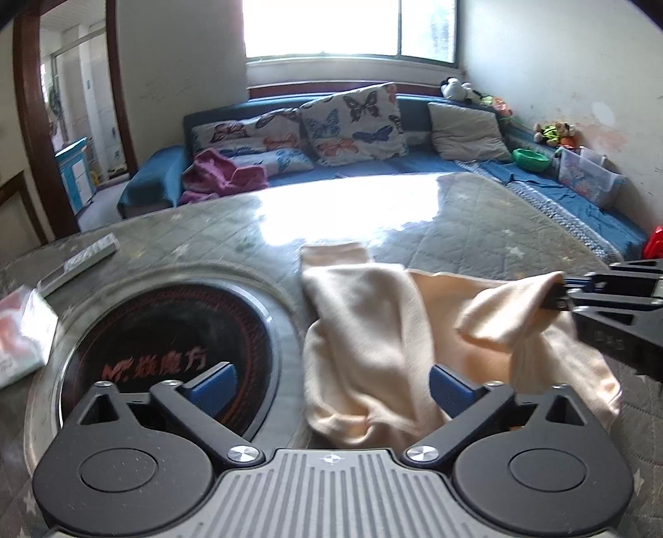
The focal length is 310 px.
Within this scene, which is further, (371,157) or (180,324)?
(371,157)

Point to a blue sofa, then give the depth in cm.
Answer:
[352,166], 158.6 cm

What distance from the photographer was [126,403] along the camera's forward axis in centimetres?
7.5

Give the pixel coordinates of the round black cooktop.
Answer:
[166, 344]

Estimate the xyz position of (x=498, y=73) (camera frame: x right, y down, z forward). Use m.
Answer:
(1.440, -1.914, 1.883)

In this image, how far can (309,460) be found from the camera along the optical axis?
0.061 m

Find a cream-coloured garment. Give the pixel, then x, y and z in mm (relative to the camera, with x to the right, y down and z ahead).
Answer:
[365, 331], at (24, 30, 233)

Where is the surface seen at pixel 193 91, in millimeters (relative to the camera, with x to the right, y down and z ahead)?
(-826, -1189, 1396)

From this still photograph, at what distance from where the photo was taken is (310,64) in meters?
1.970

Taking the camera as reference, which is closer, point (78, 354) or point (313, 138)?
point (78, 354)

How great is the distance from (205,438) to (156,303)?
0.273m

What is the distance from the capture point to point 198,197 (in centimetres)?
115.4

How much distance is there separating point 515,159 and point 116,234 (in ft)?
7.173

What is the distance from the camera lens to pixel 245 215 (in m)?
0.429

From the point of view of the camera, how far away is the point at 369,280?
260mm

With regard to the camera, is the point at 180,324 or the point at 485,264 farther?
the point at 485,264

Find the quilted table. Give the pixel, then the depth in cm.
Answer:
(477, 224), 40.7 cm

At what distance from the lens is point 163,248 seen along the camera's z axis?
37.1cm

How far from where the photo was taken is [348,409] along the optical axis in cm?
19.6

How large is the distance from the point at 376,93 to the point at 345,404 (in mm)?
1864

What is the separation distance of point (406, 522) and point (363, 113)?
1895 millimetres

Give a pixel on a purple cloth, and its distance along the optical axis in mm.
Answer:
[224, 176], 1294 mm
